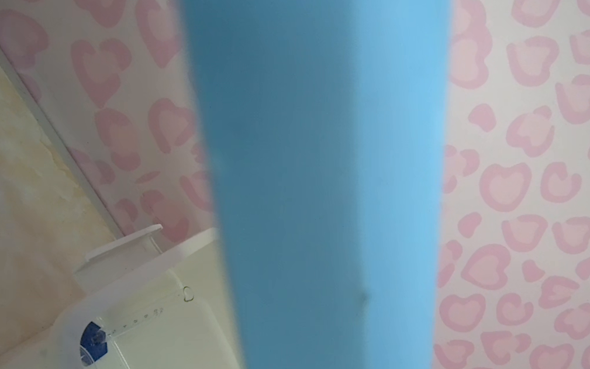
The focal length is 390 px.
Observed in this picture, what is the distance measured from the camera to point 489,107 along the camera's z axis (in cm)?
48.4

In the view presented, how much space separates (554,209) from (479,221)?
109 millimetres

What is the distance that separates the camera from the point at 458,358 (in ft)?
1.923

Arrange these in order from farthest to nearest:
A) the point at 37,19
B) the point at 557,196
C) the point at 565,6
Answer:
1. the point at 37,19
2. the point at 557,196
3. the point at 565,6

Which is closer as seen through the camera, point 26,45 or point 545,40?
point 545,40

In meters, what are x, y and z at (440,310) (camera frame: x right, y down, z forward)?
(0.227, 0.184, 0.569)

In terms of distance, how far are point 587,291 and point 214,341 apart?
542mm

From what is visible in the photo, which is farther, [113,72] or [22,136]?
[113,72]

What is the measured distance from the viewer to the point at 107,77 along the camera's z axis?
0.544 meters

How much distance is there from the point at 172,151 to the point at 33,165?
142mm

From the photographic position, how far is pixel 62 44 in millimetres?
540

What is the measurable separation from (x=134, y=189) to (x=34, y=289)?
0.175 metres

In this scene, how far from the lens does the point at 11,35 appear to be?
54.6cm

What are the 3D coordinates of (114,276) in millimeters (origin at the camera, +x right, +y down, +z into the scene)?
(-138, 70, 338)

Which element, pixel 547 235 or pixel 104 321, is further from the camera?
pixel 547 235

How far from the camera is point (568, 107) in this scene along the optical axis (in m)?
0.467

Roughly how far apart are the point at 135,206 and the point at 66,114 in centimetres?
13.0

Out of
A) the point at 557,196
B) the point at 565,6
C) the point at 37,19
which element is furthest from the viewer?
the point at 37,19

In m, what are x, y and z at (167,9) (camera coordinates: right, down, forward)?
(-0.139, -0.187, 0.510)

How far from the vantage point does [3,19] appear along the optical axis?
542mm

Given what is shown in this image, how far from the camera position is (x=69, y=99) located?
0.559 m

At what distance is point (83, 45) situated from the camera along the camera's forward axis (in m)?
0.537

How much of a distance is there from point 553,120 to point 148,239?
1.623 feet
